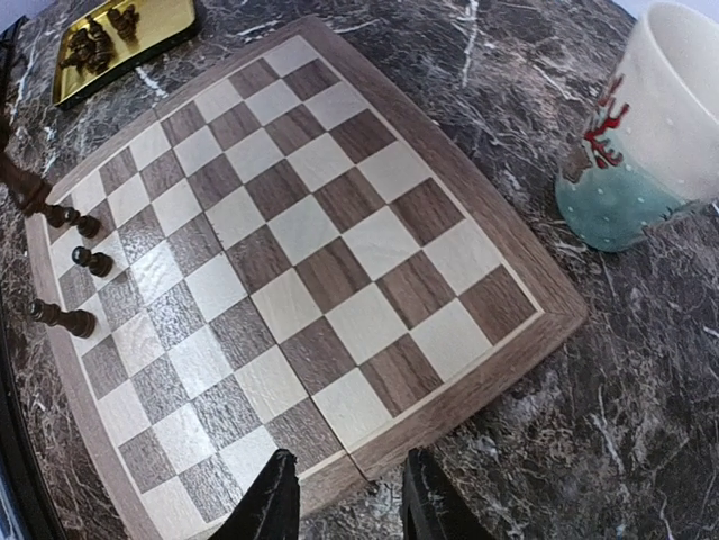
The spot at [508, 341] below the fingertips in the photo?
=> Nope
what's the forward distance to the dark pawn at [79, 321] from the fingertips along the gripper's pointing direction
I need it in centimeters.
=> 9.6 cm
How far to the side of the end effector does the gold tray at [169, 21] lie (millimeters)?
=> Left by 193 mm
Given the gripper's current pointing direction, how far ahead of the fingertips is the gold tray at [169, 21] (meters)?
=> 0.340 m
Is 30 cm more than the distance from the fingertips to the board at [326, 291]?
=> Yep
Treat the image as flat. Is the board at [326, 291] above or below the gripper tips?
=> Above
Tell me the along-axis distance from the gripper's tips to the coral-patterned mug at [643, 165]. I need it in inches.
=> 3.2 in
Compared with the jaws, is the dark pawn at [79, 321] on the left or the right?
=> Left
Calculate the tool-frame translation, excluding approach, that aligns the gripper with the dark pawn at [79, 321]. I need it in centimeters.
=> Left by 16.2 cm and down by 2.1 cm
